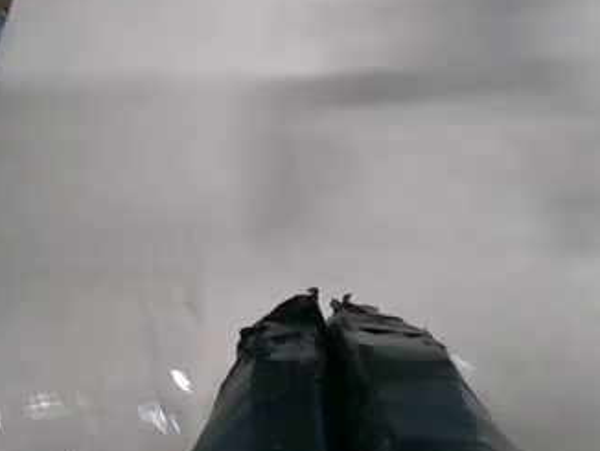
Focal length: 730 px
The spot at 179,216 sits 20 cm from the camera.
The Euclidean distance from the spot at 313,324 to the spot at 179,216 measures 12 cm.
From the viewpoint of this photo, the spot at 556,227 is 20 cm away.
The 3D distance between the spot at 464,415 and the spot at 415,334 comes to 2 cm.
The estimated distance from the spot at 589,317 to the spot at 556,227 is 3 cm.
From where the picture was taken, the spot at 13,376 is about 17 cm away.
The spot at 313,324 and the spot at 589,317 differ in depth, and the closer of them is the spot at 313,324.
